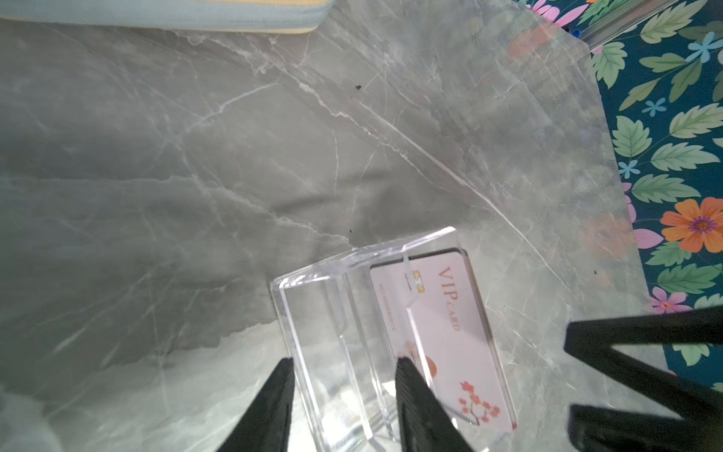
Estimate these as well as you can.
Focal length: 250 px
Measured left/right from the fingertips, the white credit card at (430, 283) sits 4.3 cm right.
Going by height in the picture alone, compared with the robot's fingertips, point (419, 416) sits lower.
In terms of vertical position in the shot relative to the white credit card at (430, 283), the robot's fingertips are further down.
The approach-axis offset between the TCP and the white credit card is 4.1 cm.
